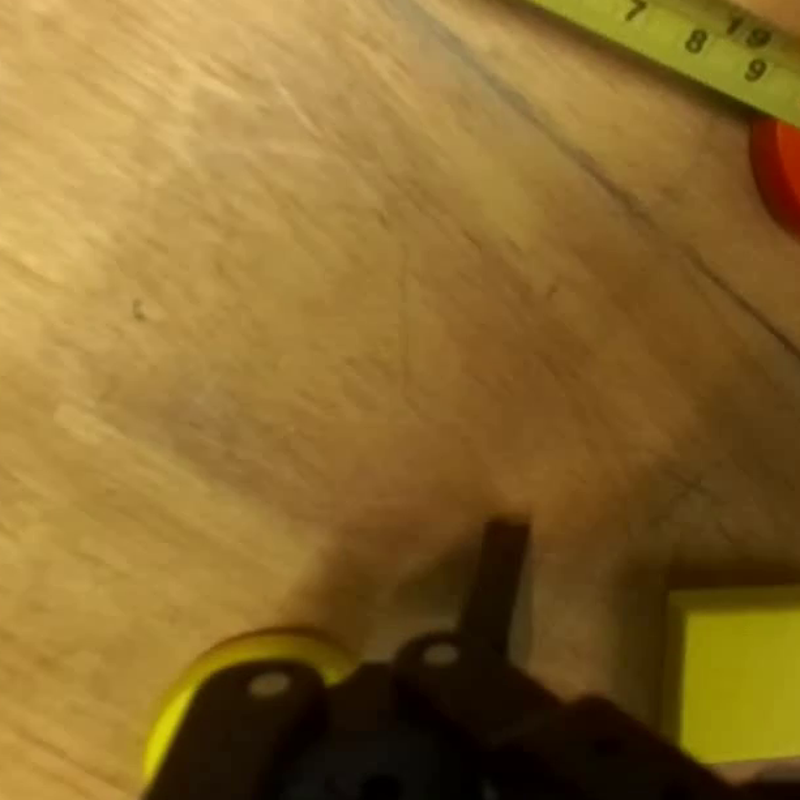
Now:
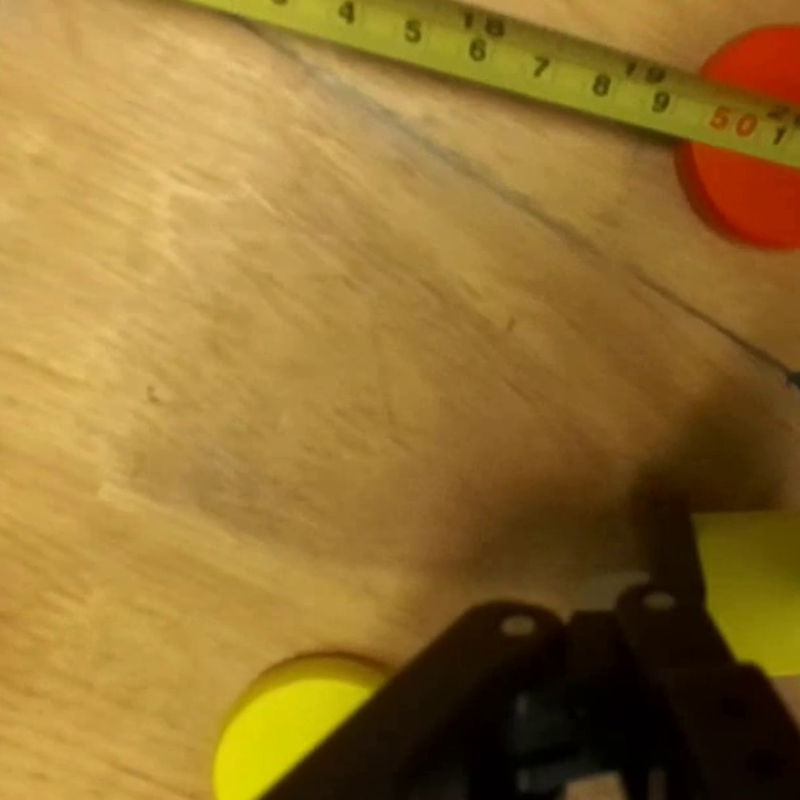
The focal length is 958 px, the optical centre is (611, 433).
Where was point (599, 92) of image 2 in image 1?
[692, 48]
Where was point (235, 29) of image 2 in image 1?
out of view
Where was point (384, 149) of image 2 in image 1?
[442, 76]
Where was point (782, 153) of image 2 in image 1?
out of view
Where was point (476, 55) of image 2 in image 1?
out of view
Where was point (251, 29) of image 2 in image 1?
out of view
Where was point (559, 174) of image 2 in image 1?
[626, 135]
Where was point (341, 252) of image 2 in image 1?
[377, 182]
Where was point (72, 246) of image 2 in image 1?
[71, 126]
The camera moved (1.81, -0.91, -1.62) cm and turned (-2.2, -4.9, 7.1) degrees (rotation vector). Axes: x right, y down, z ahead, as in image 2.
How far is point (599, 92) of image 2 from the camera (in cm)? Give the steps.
In image 1: (692, 48)
Lens distortion: small
Without the rotation = (692, 48) rotated by (2.2, 4.9, -7.1) degrees = (725, -11)
Shift in x = 725 − 599 = 126 px
Pixels from centre = 725 − 611 = 114 px
Depth = (focal length × move right − pixels from centre × move ahead) / shift = (958 × 1.81 − 114 × (-1.62)) / 126 = (1733.98 − (-184.68)) / 126 = 1918.66 / 126 = 15.2 cm
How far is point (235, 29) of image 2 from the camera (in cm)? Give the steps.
In image 1: out of view, so can't triangulate
Estimated depth ≈ 15.4 cm
